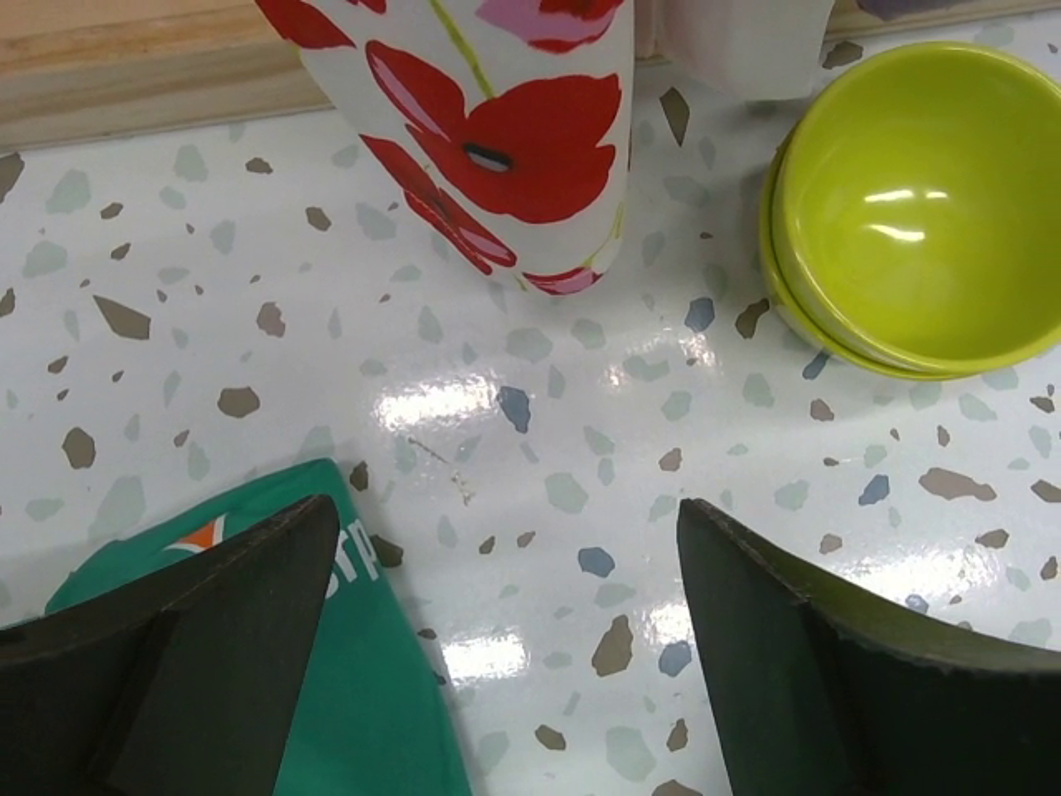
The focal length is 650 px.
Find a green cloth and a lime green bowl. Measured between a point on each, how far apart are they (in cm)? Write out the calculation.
Green cloth: pixel (370, 728), depth: about 22.7 cm
Lime green bowl: pixel (919, 194), depth: about 24.6 cm
Difference in the image plane: about 28.3 cm
Depth difference = 24.6 - 22.7 = 1.9 cm
Total distance = sqrt(difference in the image plane^2 + depth difference^2) = sqrt(28.3^2 + 1.9^2) = 28.4 cm
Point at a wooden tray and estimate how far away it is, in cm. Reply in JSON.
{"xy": [90, 67], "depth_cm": 24.8}
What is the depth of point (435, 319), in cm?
28.4
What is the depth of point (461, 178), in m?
0.154
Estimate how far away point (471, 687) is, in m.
0.271
